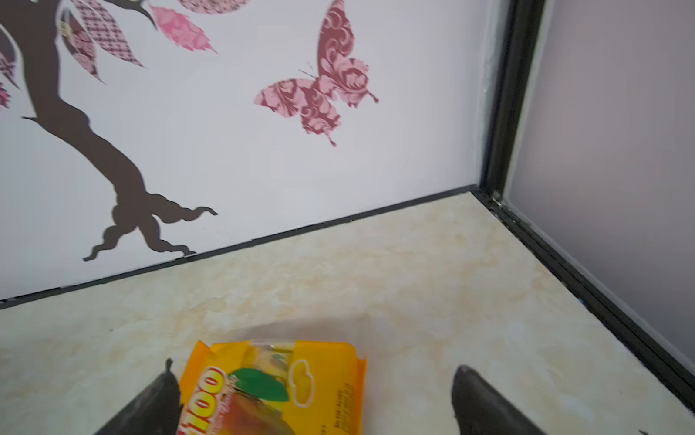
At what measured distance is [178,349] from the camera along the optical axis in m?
0.35

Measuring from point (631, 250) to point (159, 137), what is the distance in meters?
0.61

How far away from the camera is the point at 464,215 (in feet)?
1.57

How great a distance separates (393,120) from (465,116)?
0.406 feet

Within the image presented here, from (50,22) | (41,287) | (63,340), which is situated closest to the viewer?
(50,22)

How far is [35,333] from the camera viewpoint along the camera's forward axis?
396 mm

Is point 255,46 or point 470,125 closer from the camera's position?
point 255,46

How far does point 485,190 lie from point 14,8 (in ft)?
2.31

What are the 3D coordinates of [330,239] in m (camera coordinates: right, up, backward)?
(-0.030, -0.033, -0.477)

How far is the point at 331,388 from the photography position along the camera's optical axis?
24.0 centimetres

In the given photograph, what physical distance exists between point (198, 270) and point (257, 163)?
0.627 feet

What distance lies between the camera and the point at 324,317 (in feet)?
1.21

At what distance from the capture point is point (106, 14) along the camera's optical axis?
325 mm

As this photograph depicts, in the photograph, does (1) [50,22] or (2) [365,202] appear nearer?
(1) [50,22]

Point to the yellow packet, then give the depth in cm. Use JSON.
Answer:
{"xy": [270, 417], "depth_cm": 23.3}

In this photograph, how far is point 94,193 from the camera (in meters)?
0.43

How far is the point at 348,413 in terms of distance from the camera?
0.755 ft

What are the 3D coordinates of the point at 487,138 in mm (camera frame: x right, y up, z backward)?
(233, 126, -529)
